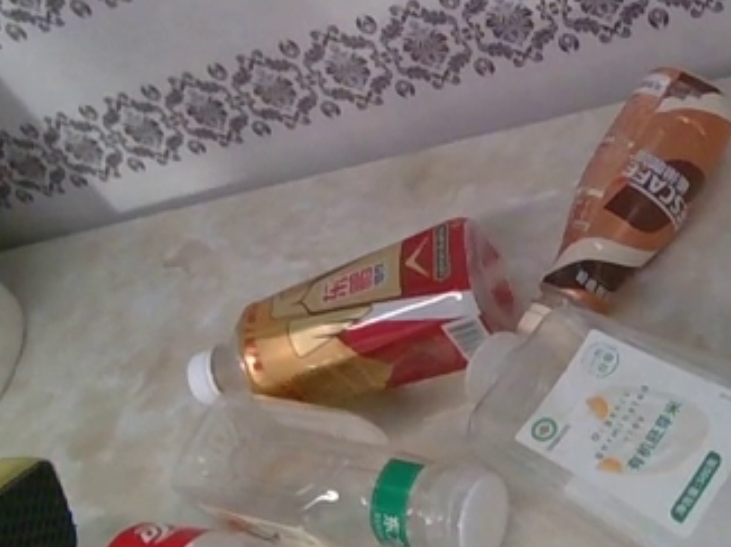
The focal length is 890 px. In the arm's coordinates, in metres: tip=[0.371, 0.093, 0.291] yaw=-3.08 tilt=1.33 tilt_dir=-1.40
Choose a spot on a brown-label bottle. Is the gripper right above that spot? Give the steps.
Brown-label bottle: at (649, 182)
Where the gripper would land: below the picture
Gap right in the picture ≈ -0.011 m
Gap up in the picture ≈ 0.287 m
Picture right, in the arm's axes = (cos(yaw), sin(yaw)) = (cos(-3.08), sin(-3.08)) = (-0.998, -0.062)
Picture up, in the arm's axes = (-sin(yaw), cos(yaw)) = (0.062, -0.998)
Move = gap right * picture right + gap up * picture up = -0.011 * (-0.998, -0.062) + 0.287 * (0.062, -0.998) = (0.029, -0.286) m
Target = tip + move = (0.371, 0.093) + (0.029, -0.286) = (0.400, -0.193) m
Length of the move = sqrt(0.029^2 + (-0.286)^2) = 0.287 m
Lined up (within 0.02 m)? 0.287 >= 0.02, so no
